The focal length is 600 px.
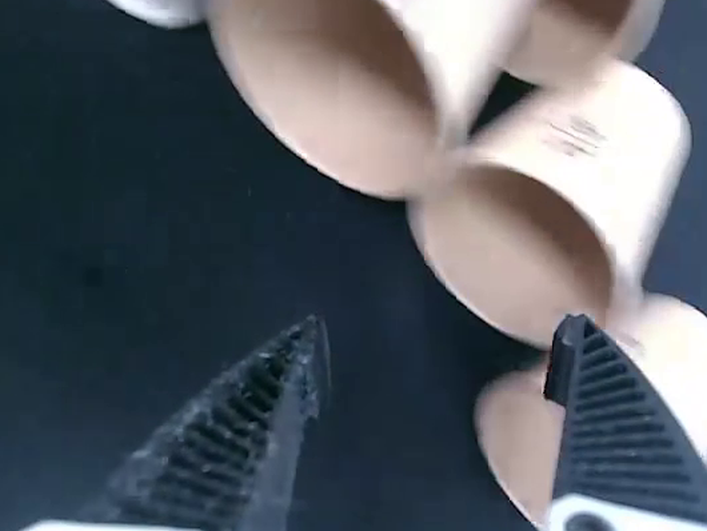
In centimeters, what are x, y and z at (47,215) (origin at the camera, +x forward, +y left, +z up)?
(16.5, 8.2, 1.3)

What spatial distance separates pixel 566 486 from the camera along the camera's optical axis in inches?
3.40

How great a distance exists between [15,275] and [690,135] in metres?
0.307

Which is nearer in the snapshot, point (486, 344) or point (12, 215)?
point (12, 215)

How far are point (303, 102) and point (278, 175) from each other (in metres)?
0.025

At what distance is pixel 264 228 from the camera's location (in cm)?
19.5

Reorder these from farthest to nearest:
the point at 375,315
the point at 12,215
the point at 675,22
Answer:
the point at 675,22, the point at 375,315, the point at 12,215

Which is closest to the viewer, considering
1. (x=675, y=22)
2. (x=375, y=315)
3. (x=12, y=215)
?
(x=12, y=215)

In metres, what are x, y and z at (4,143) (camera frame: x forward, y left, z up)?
(0.161, 0.091, 0.032)

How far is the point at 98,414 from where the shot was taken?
17.2 centimetres

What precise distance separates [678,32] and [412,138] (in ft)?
0.615

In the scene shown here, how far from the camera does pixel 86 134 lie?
17.0cm

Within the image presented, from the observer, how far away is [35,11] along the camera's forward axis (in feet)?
0.537

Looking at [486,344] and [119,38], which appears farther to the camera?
[486,344]

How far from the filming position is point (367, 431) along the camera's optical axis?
0.215 meters

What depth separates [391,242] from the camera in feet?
0.717

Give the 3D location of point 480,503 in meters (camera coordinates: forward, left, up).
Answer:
(0.239, -0.050, -0.094)

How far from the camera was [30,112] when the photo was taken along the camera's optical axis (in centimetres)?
16.3

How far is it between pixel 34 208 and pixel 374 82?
0.113 meters

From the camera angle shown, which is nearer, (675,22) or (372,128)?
(372,128)

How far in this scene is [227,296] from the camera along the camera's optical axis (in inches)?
7.45

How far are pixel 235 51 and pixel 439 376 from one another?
0.442 feet

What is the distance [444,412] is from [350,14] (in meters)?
0.148
